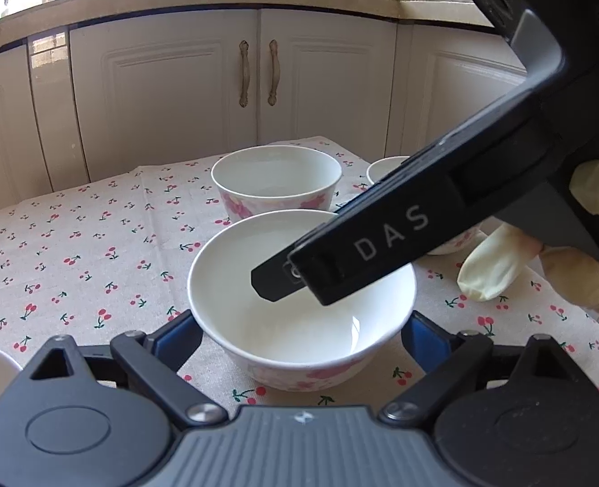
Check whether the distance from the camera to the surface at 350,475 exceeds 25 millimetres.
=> yes
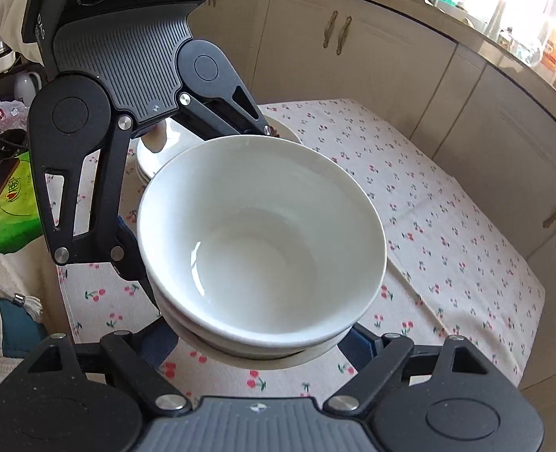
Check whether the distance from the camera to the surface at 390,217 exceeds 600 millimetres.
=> no
